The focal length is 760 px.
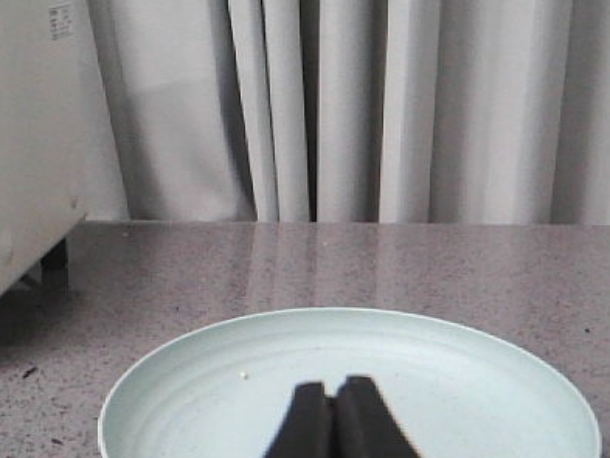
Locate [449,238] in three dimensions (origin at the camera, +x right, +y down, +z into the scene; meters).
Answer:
(0.124, 0.008, 0.645)

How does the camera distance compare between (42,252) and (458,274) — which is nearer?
(42,252)

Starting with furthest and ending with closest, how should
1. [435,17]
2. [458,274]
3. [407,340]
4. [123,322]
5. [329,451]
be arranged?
[435,17] > [458,274] > [123,322] > [407,340] > [329,451]

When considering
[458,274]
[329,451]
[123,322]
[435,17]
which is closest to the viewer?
[329,451]

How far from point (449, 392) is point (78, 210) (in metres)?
0.31

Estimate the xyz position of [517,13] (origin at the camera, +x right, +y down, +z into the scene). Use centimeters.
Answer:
(18.8, -19.0, 66.5)

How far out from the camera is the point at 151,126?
27.74 inches

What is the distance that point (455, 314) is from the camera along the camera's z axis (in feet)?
1.58

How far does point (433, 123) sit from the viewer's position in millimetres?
702

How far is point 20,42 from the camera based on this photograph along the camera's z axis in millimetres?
439

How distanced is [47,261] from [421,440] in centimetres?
32.3

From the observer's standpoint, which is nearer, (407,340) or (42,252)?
(407,340)

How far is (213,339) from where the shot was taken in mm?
384

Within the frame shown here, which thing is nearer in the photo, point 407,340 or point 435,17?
point 407,340

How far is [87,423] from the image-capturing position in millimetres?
353

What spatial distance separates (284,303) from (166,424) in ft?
0.57

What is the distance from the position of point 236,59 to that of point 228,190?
0.394 ft

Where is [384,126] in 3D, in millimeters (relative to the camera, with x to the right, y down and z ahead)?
(72, -93, 687)

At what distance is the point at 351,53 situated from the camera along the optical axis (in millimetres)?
670

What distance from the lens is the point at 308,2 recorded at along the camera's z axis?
0.68 m

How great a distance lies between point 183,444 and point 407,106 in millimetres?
428

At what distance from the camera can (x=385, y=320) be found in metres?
0.41

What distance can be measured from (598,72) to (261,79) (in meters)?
0.31
